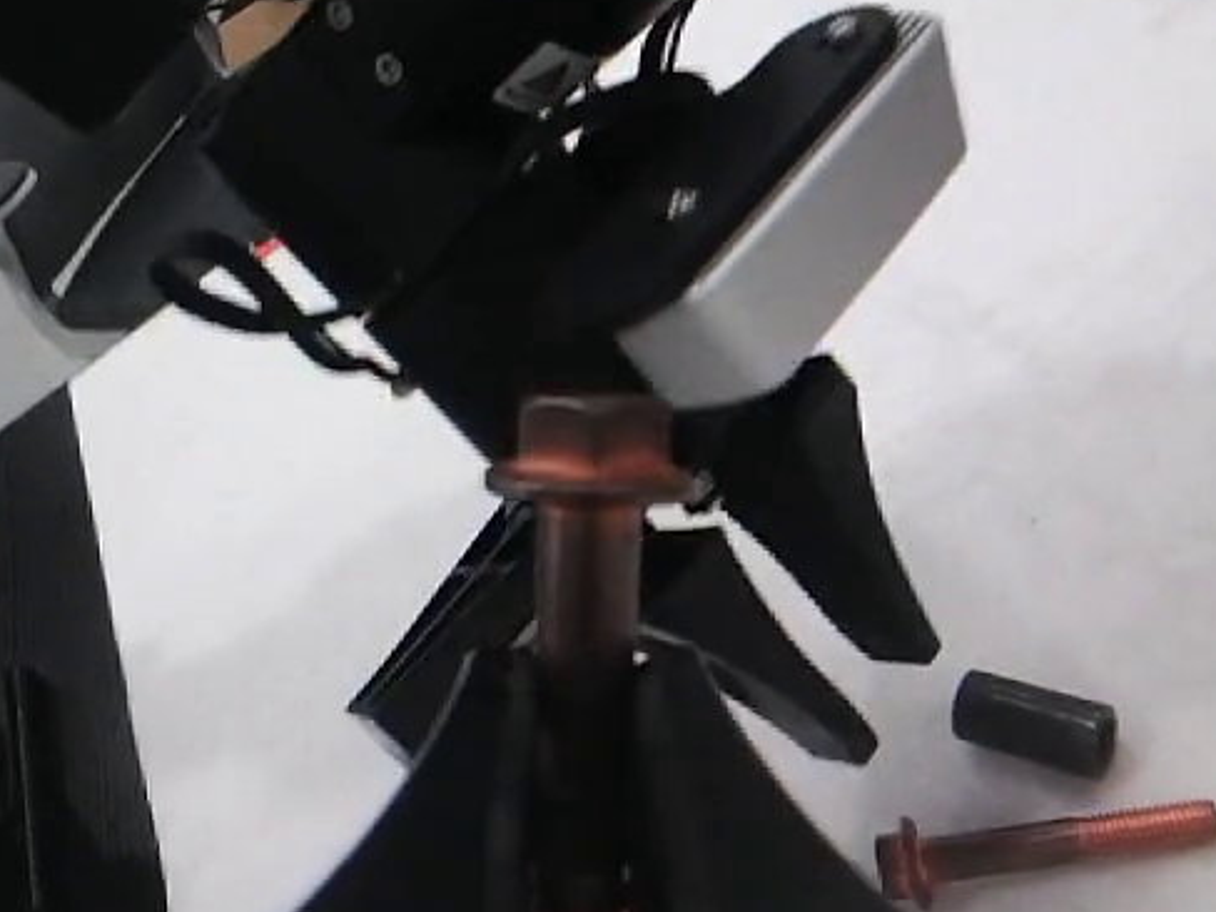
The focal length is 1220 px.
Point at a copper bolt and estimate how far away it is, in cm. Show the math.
Location: (913, 865)
Endpoints: (879, 865), (1197, 846)
Size in pixels = sqrt((1197 - 879)^2 + (865 - 846)^2) = 319 px
Physical size ≈ 6.8 cm
Distance = focal length * physical size / size in pixels = 1220 * 6.8 / 319 = 26.0 cm
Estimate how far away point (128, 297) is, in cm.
133.1
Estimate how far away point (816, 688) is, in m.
0.240
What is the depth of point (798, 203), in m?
0.179
